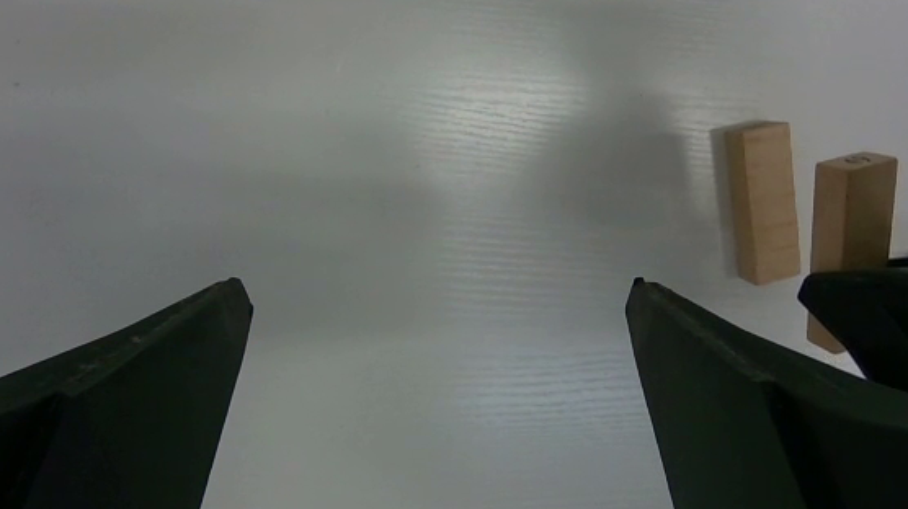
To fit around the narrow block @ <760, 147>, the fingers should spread one inch.
